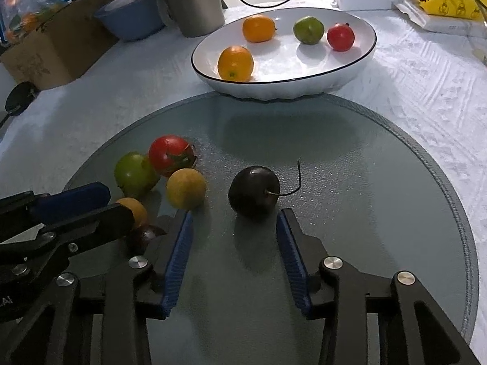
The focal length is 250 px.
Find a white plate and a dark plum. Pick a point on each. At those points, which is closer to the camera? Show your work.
White plate: pixel (360, 62), depth ≈ 15.7 cm
Dark plum: pixel (254, 193), depth ≈ 12.4 cm
Compare the depths: 12.4 < 15.7
Closer to the camera: dark plum
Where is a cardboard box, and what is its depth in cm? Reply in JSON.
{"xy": [54, 54], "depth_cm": 33.6}
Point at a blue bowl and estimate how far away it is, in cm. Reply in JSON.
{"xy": [131, 15], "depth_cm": 36.1}
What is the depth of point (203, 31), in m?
0.345
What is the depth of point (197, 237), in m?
0.138
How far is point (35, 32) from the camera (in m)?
0.296
